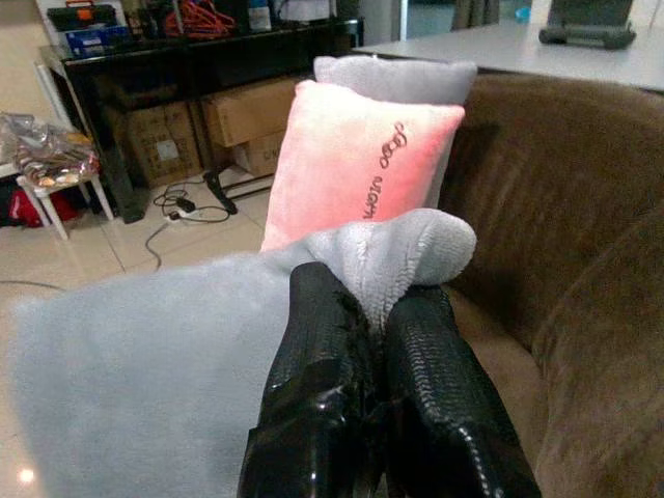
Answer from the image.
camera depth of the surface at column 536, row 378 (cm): 61.8
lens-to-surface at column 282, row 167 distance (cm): 66.6
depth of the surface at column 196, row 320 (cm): 13.2
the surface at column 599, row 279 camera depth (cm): 51.6
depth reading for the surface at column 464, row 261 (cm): 8.2
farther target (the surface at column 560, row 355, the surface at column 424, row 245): surface at column 560, row 355
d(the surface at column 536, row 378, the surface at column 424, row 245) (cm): 64.0
